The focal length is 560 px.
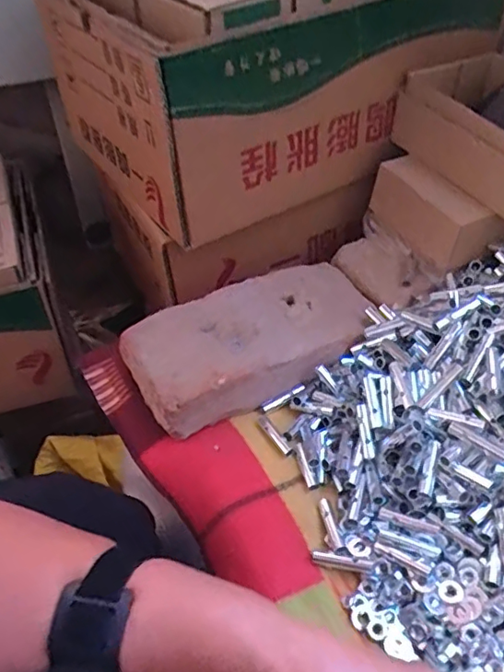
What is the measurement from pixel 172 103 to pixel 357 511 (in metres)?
0.342

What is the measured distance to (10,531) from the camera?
12.04 inches

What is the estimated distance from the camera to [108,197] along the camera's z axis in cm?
84.1

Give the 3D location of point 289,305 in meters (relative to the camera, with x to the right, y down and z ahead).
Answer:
(0.036, -0.028, 0.535)

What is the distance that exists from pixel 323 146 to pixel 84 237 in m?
0.508

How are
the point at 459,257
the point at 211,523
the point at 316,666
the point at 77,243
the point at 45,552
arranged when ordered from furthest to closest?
the point at 77,243, the point at 459,257, the point at 211,523, the point at 45,552, the point at 316,666

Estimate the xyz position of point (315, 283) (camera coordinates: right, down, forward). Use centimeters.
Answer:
(6.4, -5.1, 56.6)

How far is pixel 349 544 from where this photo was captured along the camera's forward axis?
1.325 ft

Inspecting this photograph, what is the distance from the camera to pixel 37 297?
1.916ft

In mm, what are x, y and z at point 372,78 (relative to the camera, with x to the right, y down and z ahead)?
(114, -240, 544)

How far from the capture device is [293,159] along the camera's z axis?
1.790ft

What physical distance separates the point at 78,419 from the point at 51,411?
3.04 inches

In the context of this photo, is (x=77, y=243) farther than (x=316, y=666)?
Yes

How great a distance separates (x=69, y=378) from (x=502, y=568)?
50.6 centimetres

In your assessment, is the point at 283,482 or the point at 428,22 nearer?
the point at 283,482

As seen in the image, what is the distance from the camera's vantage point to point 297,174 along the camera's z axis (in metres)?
0.562

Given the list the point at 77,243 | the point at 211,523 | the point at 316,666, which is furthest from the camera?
the point at 77,243

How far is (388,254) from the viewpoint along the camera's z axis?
1.901 feet

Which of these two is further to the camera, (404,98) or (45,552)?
(404,98)

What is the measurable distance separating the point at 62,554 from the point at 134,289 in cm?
92.1

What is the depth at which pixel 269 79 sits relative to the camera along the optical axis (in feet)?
1.569

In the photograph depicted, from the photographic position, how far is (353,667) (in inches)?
10.34

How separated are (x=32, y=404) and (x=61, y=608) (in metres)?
0.448
